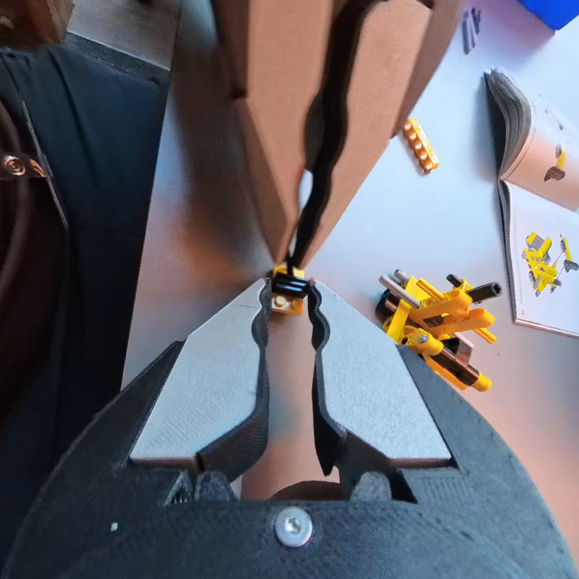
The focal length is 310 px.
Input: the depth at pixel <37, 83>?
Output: Close to 290 mm.
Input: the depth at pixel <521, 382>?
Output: Close to 206 mm.
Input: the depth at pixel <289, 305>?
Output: Close to 147 mm.
